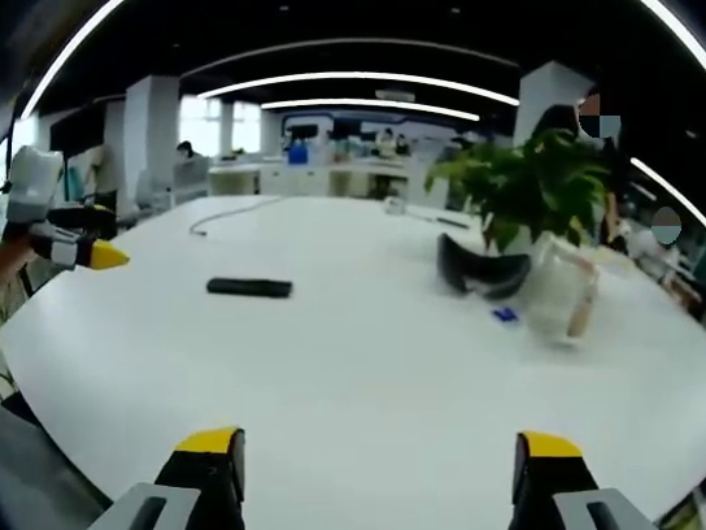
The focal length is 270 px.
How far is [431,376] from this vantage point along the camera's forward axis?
28.1 centimetres

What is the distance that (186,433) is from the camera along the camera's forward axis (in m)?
0.189

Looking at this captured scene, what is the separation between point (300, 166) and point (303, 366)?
2.596 m

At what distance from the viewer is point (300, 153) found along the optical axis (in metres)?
3.088

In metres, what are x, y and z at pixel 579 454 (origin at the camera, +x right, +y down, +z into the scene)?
(0.081, 0.065, 0.055)

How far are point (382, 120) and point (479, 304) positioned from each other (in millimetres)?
4835

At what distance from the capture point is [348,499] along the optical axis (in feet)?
0.503

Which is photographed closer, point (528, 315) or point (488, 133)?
point (528, 315)

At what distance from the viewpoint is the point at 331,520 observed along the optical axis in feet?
0.445

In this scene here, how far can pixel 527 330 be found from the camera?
35.9cm

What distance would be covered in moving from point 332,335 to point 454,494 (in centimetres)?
23.5

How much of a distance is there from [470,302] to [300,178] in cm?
247.9

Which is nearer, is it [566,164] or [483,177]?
[566,164]

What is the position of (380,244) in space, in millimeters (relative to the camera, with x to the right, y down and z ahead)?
(65, -48, 647)

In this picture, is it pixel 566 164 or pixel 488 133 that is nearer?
pixel 566 164

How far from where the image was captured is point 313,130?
14.521 ft

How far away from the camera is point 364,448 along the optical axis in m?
0.198
